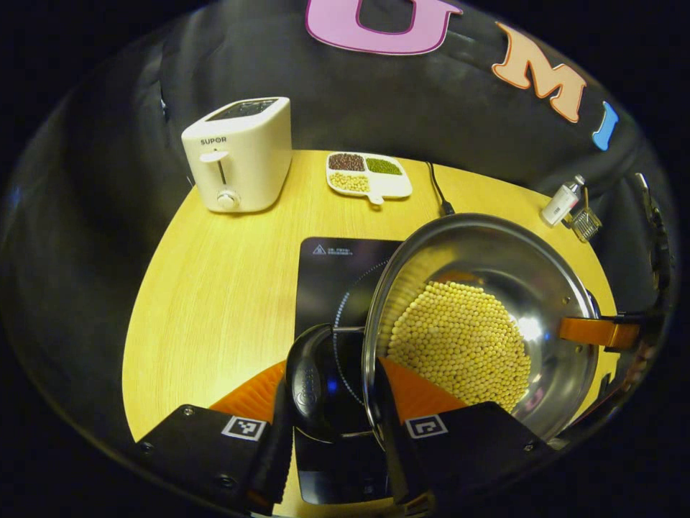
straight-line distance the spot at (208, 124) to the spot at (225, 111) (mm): 100
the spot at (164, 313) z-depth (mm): 203
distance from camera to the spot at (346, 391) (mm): 156
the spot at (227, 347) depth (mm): 200
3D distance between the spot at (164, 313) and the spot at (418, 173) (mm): 523
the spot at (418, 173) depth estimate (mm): 443
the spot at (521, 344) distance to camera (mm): 183
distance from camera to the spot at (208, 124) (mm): 195
